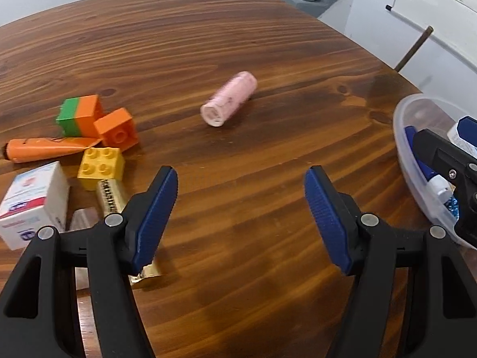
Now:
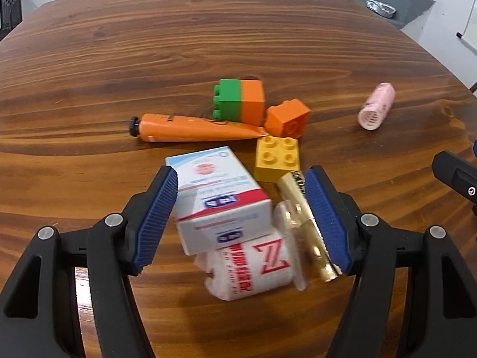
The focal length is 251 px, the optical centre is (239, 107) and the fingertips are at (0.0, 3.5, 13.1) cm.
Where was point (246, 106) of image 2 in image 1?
[79, 122]
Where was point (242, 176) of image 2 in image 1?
[43, 187]
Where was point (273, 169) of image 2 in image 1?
[89, 178]
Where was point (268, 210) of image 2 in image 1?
[54, 214]
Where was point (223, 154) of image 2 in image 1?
[49, 168]
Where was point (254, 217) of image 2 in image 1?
[37, 219]
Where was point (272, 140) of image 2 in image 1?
[94, 151]
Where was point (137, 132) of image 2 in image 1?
[8, 156]
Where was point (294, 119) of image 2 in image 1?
[116, 128]
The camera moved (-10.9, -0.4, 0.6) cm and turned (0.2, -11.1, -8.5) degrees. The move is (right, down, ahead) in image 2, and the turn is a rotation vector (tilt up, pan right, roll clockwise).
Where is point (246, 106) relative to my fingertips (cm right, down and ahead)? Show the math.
Same point in image 1: (79, 122)
Lens distortion: too large to triangulate
Estimated depth ≈ 20.9 cm
Right of the camera = (x - centre x) * depth / focal length = (246 - 239) * 20.9 / 251 = 0.6 cm
Down from the camera = (y - centre y) * depth / focal length = (106 - 107) * 20.9 / 251 = -0.1 cm
Offset = (right, down, depth) - fingertips = (0.6, -0.1, 20.9) - (0.0, 3.5, 13.1) = (0.6, -3.6, 7.8) cm
Would the fingertips close on that exact spot? no
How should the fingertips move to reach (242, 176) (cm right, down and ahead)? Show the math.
Same point in image 1: (43, 187)
Lens distortion: too large to triangulate
Estimated depth ≈ 13.3 cm
Right of the camera = (x - centre x) * depth / focal length = (242 - 239) * 13.3 / 251 = 0.2 cm
Down from the camera = (y - centre y) * depth / focal length = (176 - 107) * 13.3 / 251 = 3.7 cm
Offset = (right, down, depth) - fingertips = (0.2, 3.7, 13.3) - (0.0, 3.5, 13.1) = (0.2, 0.2, 0.2) cm
Would the fingertips close on that exact spot? yes
